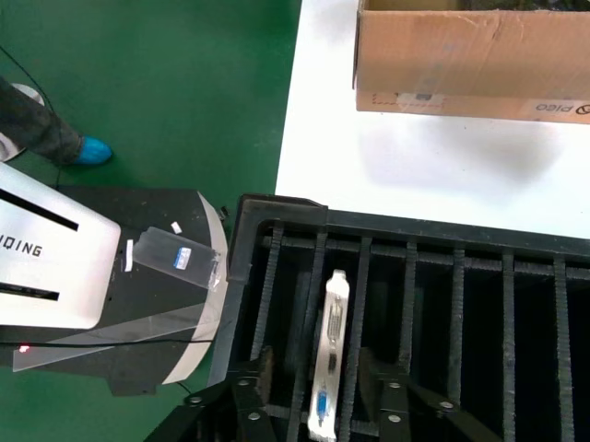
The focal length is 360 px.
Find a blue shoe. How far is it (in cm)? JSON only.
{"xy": [88, 150], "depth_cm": 129.1}
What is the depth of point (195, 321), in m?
0.889
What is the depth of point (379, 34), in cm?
37.1
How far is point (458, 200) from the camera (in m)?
0.450
